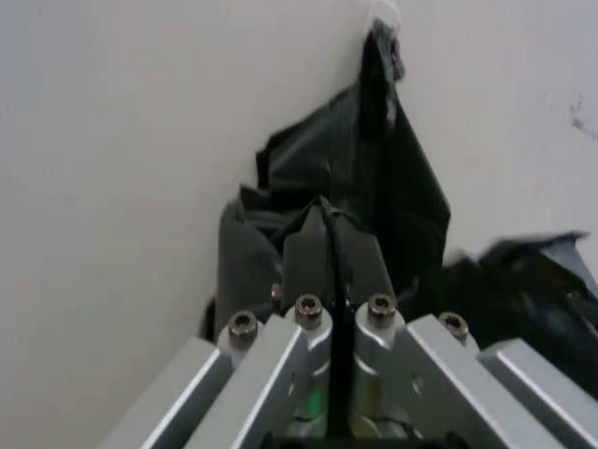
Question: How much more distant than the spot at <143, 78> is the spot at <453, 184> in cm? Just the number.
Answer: 21.0

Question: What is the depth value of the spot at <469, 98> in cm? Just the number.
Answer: 54.9

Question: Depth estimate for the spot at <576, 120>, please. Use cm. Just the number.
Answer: 68.6

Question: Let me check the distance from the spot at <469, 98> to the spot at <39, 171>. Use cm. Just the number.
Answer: 60.9

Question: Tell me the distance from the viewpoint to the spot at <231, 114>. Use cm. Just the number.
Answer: 39.5

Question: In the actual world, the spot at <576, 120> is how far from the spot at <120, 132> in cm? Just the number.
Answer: 85.6

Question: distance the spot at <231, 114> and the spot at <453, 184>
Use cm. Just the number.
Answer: 38.9

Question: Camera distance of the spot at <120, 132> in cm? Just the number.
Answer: 34.8

